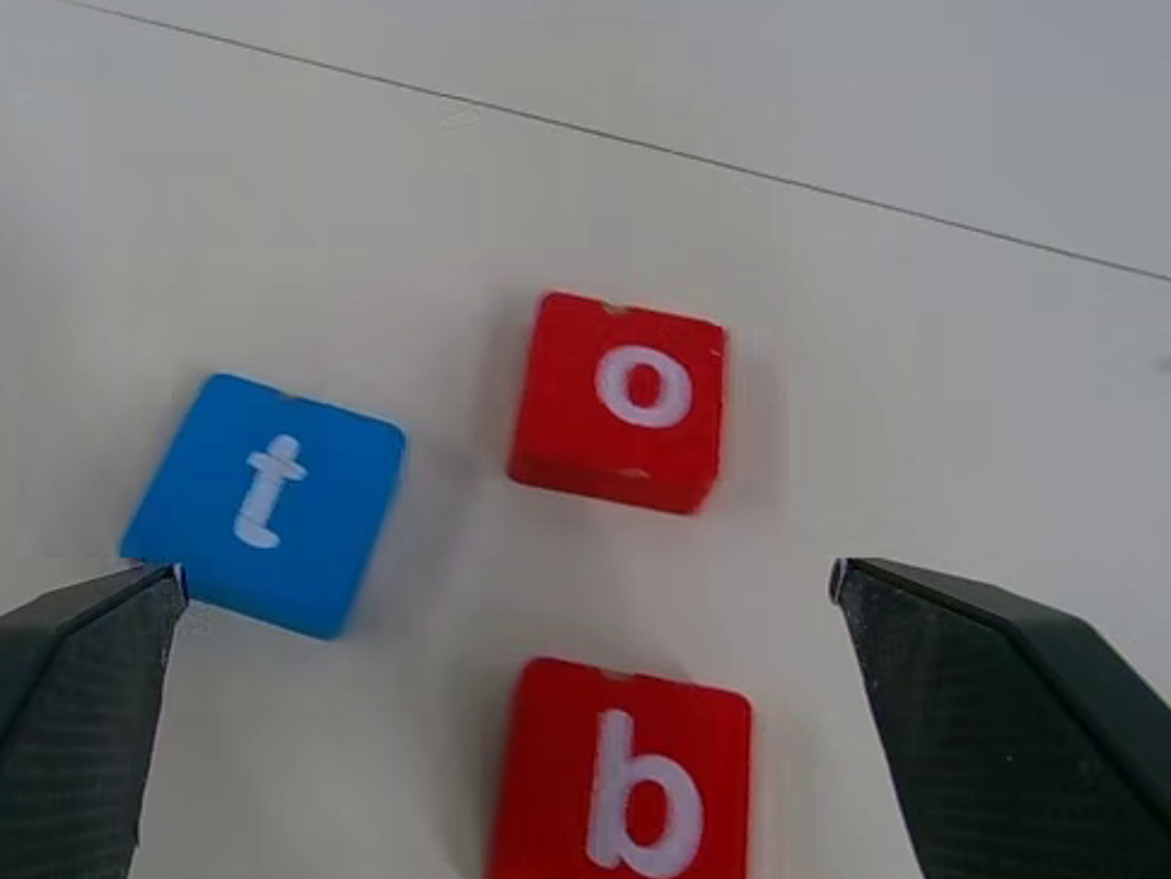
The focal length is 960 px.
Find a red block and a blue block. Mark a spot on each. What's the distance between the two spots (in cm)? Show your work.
Red block: at (621, 815), depth ~ 11.5 cm
Blue block: at (269, 496), depth ~ 13.3 cm
Difference across the image ~ 6.0 cm
Depth difference = 13.3 - 11.5 = 1.8 cm
Straight-line distance = sqrt(difference across the image**2 + depth difference**2) = sqrt(6.0**2 + 1.8**2) = 6.3 cm
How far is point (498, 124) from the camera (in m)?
0.183
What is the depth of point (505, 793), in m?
0.116
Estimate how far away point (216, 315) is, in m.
0.156
